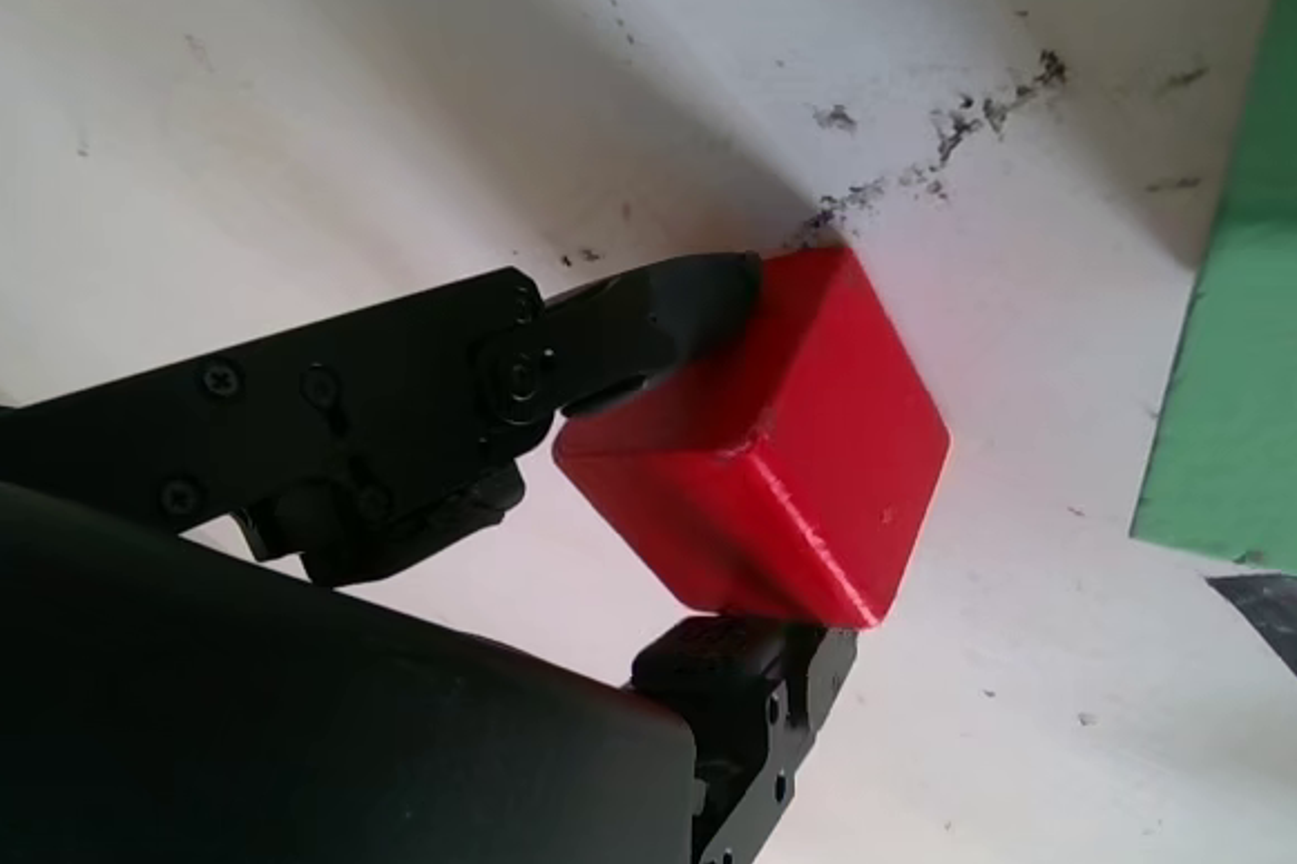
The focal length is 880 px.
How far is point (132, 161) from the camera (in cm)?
24.3
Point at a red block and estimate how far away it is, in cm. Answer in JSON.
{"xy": [769, 481], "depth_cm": 12.6}
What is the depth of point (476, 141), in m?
0.172
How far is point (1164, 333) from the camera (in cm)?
13.4
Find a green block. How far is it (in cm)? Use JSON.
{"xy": [1231, 487], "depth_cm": 8.9}
